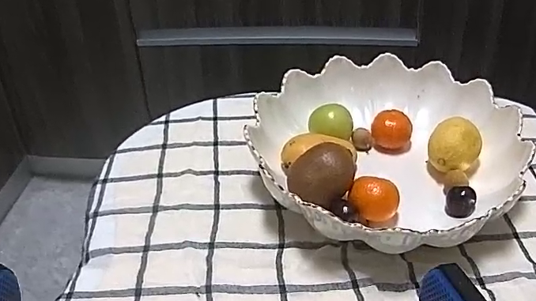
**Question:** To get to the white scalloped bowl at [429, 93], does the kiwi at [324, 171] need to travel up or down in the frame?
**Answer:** up

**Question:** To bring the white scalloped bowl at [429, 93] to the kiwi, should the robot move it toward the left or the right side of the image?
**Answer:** left

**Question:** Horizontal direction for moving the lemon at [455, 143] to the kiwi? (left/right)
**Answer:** left

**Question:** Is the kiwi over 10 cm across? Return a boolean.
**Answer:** false

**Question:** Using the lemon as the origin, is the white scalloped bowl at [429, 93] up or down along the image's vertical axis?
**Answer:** up

